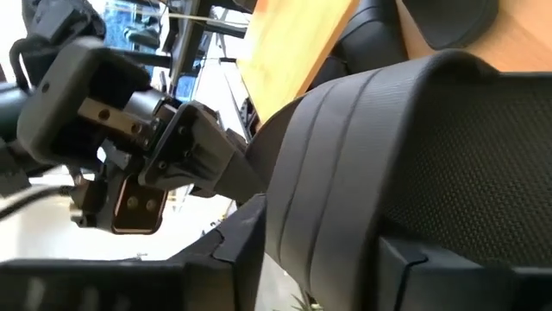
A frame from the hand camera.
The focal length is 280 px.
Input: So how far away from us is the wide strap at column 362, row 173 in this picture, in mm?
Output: The wide strap at column 362, row 173 sits about 77 mm away.
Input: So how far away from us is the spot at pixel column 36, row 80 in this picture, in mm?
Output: The spot at pixel column 36, row 80 sits about 211 mm away.
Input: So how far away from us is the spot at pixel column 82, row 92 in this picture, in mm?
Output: The spot at pixel column 82, row 92 sits about 150 mm away.
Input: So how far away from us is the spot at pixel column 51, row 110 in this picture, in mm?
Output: The spot at pixel column 51, row 110 sits about 147 mm away.
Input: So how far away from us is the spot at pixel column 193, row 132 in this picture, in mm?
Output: The spot at pixel column 193, row 132 sits about 190 mm away.
